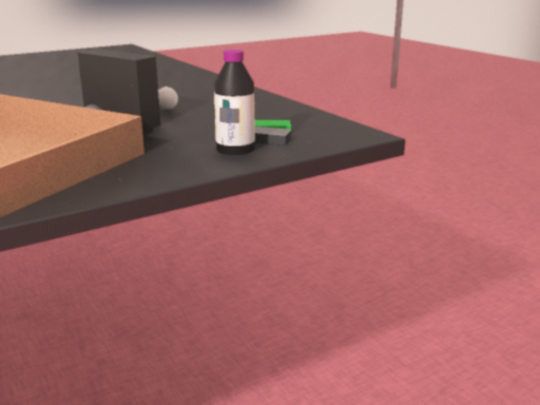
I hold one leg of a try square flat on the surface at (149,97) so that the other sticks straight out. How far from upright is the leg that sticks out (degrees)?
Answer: 90 deg
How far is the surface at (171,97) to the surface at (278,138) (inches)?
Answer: 11.3 inches
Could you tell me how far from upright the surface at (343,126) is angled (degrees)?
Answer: 90 deg
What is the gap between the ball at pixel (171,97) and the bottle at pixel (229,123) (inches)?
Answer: 9.1 inches
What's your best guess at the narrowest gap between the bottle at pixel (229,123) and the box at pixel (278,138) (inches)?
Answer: 0.4 inches
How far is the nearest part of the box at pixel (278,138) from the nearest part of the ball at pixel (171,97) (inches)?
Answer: 8.5 inches
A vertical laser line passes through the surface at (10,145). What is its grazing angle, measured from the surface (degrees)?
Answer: 90 deg
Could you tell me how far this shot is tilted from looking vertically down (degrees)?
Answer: 67 deg
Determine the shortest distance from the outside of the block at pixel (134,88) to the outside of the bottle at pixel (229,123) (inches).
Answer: 6.2 inches
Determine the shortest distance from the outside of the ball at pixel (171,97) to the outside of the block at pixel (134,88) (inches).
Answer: 2.6 inches
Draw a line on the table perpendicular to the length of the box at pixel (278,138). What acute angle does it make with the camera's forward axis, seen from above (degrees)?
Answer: 18 deg
